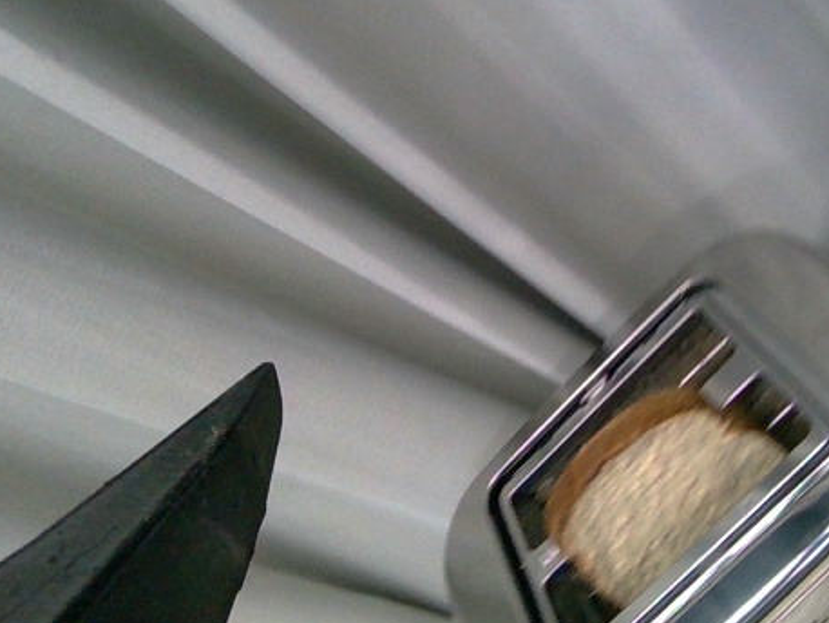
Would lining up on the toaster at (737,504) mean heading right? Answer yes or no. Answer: yes
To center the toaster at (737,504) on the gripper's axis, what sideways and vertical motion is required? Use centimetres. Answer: right 8.6 cm, then down 17.1 cm
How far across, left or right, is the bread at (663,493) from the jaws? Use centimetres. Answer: right 5.9 cm
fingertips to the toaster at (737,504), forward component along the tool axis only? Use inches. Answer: ~4.6 in
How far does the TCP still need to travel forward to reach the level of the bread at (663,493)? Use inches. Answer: ~5.1 in
